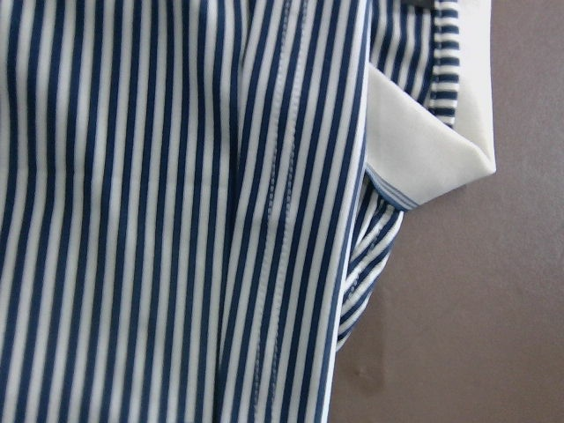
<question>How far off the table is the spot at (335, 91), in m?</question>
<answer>0.019</answer>
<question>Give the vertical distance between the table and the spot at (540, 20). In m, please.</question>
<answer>0.000</answer>
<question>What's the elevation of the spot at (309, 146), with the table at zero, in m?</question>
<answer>0.017</answer>
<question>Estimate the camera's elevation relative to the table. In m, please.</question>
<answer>0.156</answer>
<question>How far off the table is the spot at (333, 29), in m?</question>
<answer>0.019</answer>
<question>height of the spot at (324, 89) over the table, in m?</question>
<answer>0.018</answer>
